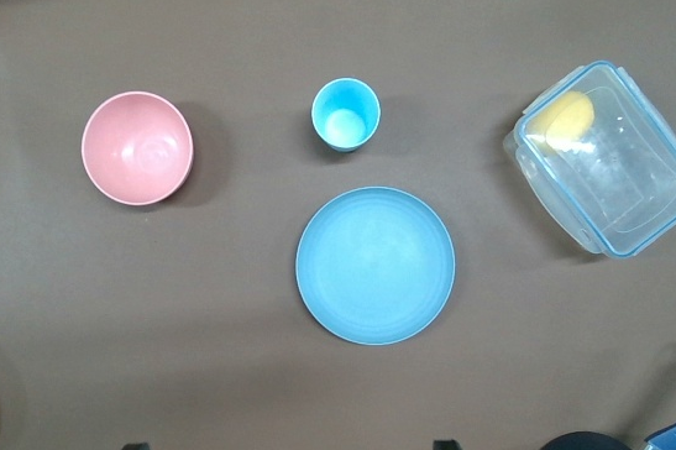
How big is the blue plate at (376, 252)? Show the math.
Actual size ≈ 20.4 cm
Opposite edges: (295, 265), (454, 265)
Size in pixels = 454 - 295 = 159 px
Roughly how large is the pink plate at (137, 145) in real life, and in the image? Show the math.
Actual size ≈ 13.7 cm
Opposite edges: (137, 92), (137, 204)
Size in pixels = 204 - 92 = 112 px
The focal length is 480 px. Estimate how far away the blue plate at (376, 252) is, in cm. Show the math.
Depth = focal length × actual size / size in pixels = 480 × 20.4 / 159 = 61.6 cm
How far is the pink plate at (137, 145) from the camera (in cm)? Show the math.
Depth = focal length × actual size / size in pixels = 480 × 13.7 / 112 = 58.7 cm
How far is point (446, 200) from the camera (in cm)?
61.8
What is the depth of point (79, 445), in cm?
65.4
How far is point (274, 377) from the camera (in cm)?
63.9
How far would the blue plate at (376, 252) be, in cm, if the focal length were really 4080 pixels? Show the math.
Depth = focal length × actual size / size in pixels = 4080 × 20.4 / 159 = 523.5 cm
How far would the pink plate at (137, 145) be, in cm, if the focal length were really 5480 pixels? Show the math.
Depth = focal length × actual size / size in pixels = 5480 × 13.7 / 112 = 670.3 cm
